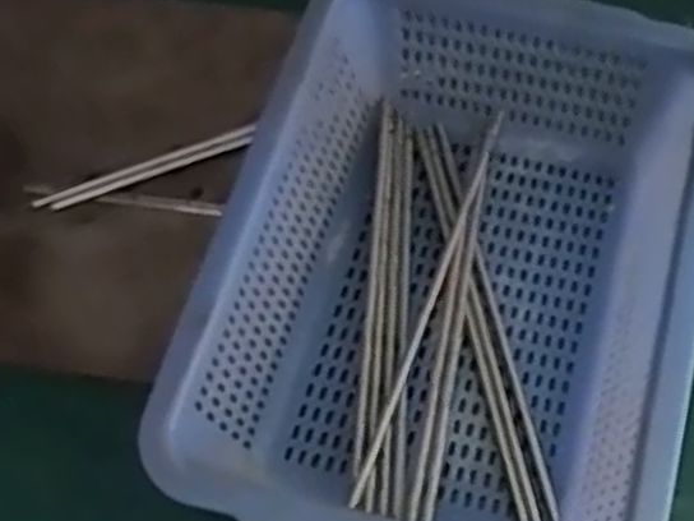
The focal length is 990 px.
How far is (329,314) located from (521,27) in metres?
0.188

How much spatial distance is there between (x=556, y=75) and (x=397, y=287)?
0.488 ft

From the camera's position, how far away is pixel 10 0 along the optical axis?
2.049 feet

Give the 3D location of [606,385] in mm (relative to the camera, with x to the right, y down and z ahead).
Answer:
(139, 67, 516)

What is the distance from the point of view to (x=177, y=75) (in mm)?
583

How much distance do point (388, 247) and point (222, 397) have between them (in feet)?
0.447

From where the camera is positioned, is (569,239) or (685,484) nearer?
(685,484)

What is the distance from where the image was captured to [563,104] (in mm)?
561

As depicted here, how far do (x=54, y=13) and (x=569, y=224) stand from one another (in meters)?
0.333

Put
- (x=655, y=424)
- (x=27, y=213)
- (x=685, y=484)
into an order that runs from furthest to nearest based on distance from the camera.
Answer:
(x=27, y=213) → (x=685, y=484) → (x=655, y=424)

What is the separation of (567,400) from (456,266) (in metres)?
0.094

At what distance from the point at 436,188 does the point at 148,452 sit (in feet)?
0.788

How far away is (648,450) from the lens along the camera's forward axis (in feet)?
1.369

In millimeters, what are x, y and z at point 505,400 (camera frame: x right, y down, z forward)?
(85, 75, 523)

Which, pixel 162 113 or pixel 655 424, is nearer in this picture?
pixel 655 424

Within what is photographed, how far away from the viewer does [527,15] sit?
520 mm

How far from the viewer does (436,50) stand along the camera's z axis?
1.825ft

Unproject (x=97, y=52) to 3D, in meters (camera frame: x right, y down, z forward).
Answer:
(-0.145, -0.122, 0.604)

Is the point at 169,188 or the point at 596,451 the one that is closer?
the point at 596,451

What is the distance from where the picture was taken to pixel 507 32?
53.2 cm

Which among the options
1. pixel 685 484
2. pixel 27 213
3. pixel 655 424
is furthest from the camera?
pixel 27 213

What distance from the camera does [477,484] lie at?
506 millimetres

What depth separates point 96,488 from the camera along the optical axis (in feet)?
1.698
